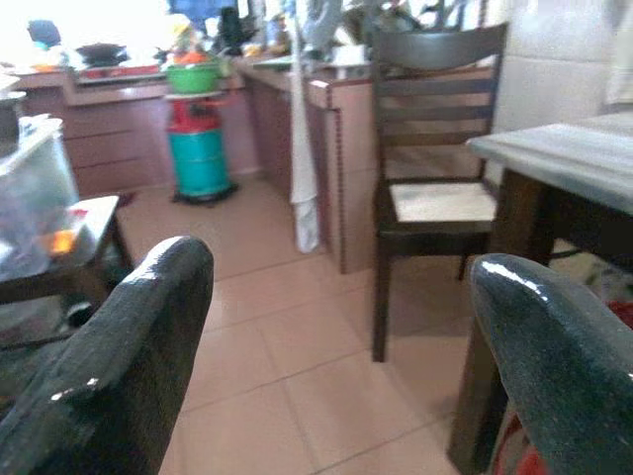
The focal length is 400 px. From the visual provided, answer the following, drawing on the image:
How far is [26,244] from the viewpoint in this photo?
0.829 m

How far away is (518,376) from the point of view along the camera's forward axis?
8.2cm

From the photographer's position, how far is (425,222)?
952 mm

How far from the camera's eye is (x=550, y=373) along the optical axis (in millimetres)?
72

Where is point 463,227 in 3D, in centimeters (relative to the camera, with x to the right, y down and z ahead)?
(32.4, -2.0, 91.4)

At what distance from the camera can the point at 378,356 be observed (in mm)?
1123

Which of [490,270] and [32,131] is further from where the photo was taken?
[32,131]

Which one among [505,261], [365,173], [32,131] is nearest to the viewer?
[505,261]

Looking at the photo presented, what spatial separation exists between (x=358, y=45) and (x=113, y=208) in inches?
32.67

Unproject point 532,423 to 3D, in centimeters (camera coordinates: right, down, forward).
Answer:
(4.1, 3.6, 7.8)

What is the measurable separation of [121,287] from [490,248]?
0.620 metres

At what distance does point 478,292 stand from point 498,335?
0.014 meters

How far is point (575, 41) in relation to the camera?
1071 mm

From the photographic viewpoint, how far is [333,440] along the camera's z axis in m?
0.941

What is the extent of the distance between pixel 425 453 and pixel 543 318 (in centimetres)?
97.6

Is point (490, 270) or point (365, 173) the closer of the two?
point (490, 270)

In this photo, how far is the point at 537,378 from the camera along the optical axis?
0.075 metres

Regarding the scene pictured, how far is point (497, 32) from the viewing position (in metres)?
1.095

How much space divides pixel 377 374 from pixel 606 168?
814mm

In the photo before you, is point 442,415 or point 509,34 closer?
point 442,415

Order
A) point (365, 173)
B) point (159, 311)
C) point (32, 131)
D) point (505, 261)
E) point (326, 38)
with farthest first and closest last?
point (365, 173)
point (326, 38)
point (32, 131)
point (505, 261)
point (159, 311)

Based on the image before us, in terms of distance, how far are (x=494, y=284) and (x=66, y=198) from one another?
1178 mm

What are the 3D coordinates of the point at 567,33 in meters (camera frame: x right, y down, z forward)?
(0.669, -0.551, 1.086)
